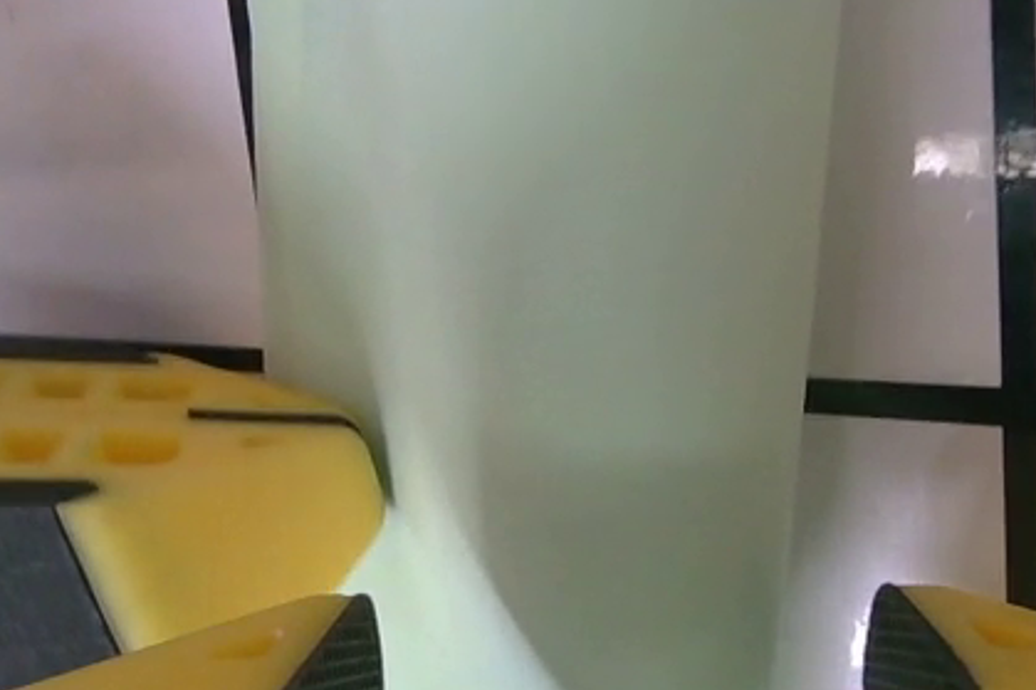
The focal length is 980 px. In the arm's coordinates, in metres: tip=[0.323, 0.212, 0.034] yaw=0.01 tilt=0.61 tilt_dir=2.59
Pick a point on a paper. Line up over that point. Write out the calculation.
Paper: pixel (557, 48)
Where the gripper would land: (725, 548)
Error right in the image ≈ -0.019 m
Error up in the image ≈ 0.057 m
Image right, in the arm's axes = (cos(yaw), sin(yaw)) = (cos(0.01), sin(0.01)) = (1.000, 0.010)
Image up, in the arm's axes = (-sin(yaw), cos(yaw)) = (-0.010, 1.000)
Move = error right × image right + error up × image up = -0.019 × (1.000, 0.010) + 0.057 × (-0.010, 1.000) = (-0.020, 0.057) m
New position = tip + move = (0.323, 0.212) + (-0.020, 0.057) = (0.303, 0.269) m
Distance to move = √((-0.020)² + 0.057²) = 0.060 m
Already lined up (within 0.02 m)? 0.060 ≥ 0.02, so no
